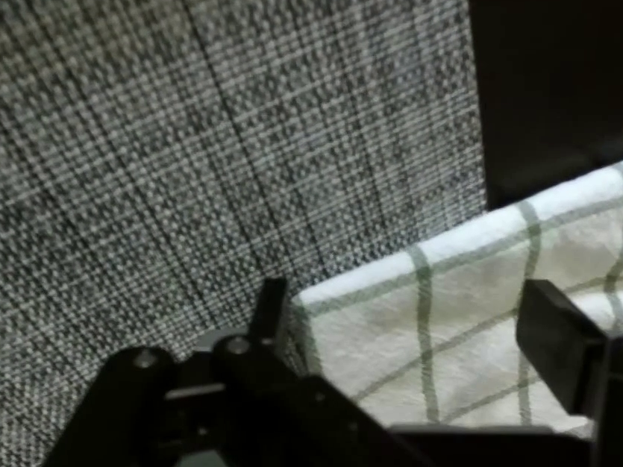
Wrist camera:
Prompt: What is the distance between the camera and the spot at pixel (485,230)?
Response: roughly 175 millimeters

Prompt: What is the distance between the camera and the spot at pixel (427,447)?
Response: roughly 90 millimeters

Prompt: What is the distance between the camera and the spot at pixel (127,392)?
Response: roughly 101 millimeters

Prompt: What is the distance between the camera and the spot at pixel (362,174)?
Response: roughly 156 millimeters

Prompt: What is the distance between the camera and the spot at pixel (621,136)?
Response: roughly 189 millimeters

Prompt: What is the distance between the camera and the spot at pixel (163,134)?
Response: roughly 128 millimeters

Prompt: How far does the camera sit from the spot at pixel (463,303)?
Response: roughly 182 millimeters

